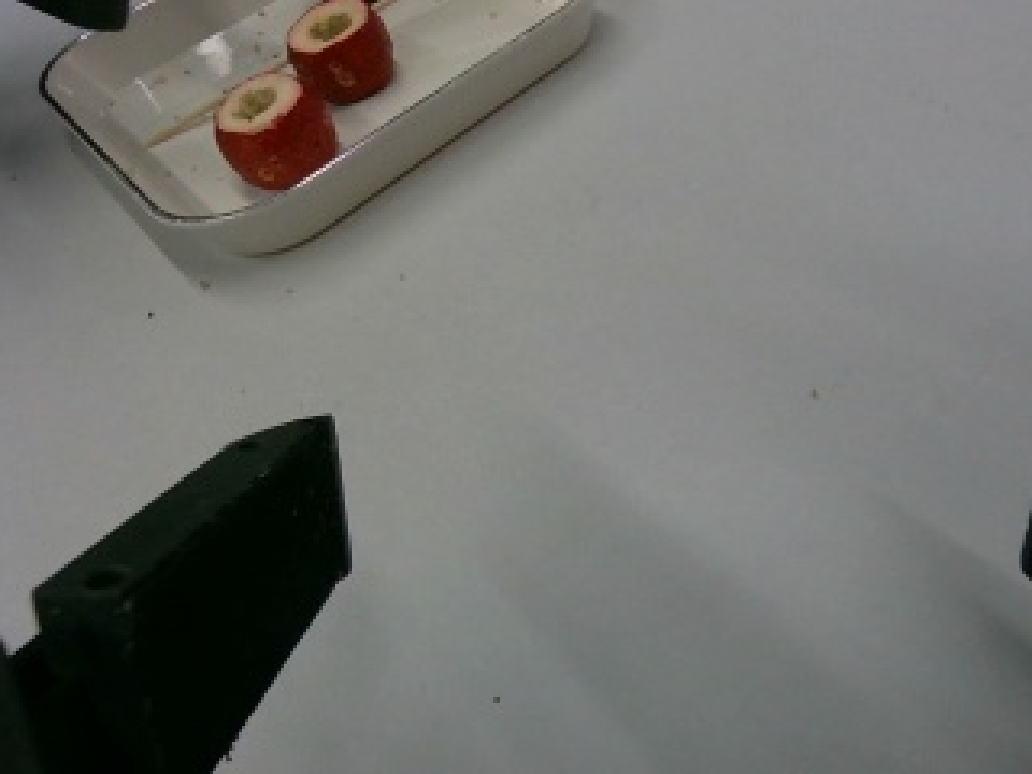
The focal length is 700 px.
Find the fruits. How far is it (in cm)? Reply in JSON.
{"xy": [275, 130], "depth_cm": 18.0}
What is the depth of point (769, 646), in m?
0.11
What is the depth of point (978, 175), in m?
0.16
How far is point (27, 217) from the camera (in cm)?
21.5
